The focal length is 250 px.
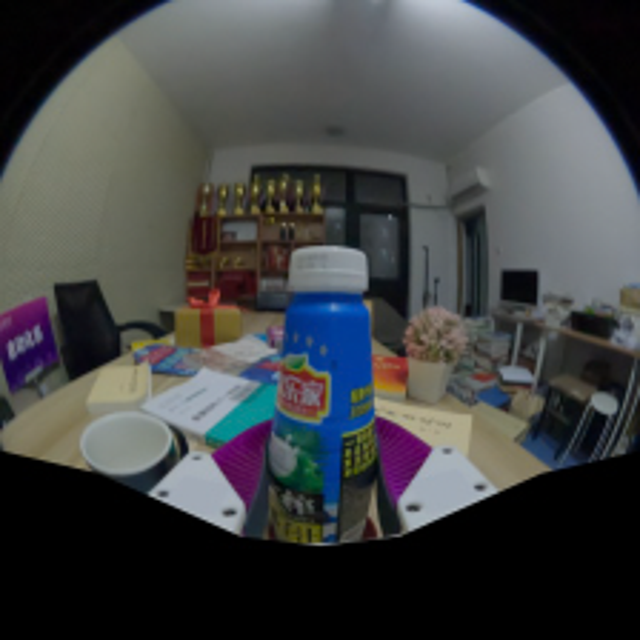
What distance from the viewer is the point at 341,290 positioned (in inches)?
3.69

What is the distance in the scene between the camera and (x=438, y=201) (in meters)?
3.25

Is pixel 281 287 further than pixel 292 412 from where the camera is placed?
Yes

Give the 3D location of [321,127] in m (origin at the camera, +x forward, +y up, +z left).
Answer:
(2.485, 2.445, 0.002)

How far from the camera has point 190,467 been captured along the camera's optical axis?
0.08 meters

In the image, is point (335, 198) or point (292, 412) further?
point (335, 198)

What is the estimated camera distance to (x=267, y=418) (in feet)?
1.07

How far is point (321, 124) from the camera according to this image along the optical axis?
95.43 inches

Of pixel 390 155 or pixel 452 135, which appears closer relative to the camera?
pixel 452 135

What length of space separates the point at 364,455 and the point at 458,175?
4101 mm

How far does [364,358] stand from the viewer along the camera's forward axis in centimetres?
9.6

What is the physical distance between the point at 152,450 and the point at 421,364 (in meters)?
0.40

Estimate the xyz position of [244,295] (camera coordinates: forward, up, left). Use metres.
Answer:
(3.079, 0.292, 0.987)

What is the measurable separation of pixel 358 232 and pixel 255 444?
3.46 metres

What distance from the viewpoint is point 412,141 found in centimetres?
261.1

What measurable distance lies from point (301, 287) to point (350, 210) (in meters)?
3.50

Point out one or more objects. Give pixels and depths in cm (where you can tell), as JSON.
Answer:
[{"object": "blue-labelled bottle", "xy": [324, 401], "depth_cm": 8.9}, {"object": "desk", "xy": [61, 418]}]

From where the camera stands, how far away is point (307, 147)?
9.754 feet
